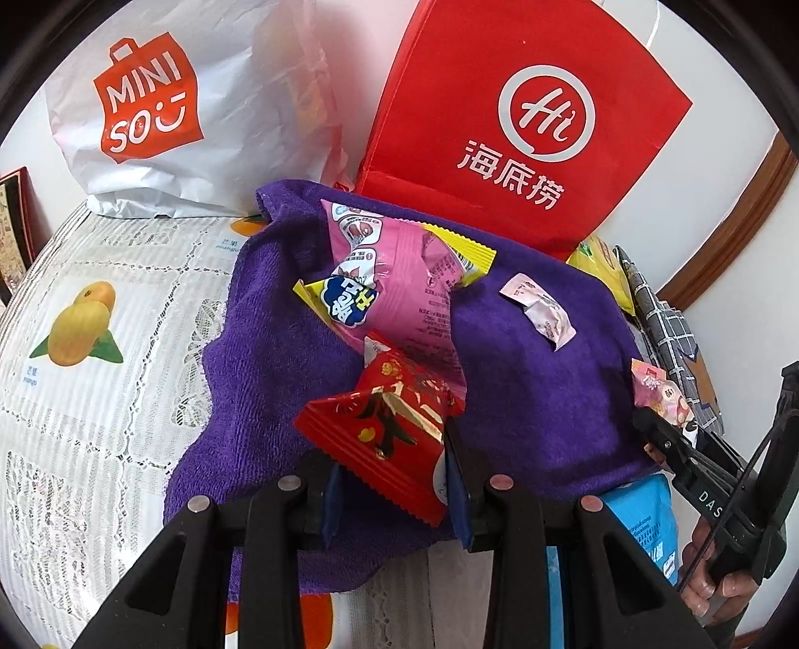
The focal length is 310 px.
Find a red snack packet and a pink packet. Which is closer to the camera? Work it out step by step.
Red snack packet: pixel (384, 429), depth: about 9.0 cm
Pink packet: pixel (406, 269), depth: about 12.8 cm
Depths: 9.0 < 12.8
Closer: red snack packet
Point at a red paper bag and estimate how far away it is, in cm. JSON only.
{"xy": [520, 118], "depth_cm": 16.4}
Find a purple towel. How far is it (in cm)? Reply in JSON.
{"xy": [550, 418], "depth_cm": 18.9}
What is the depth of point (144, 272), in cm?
14.8
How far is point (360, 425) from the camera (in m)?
0.088
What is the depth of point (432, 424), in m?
0.096
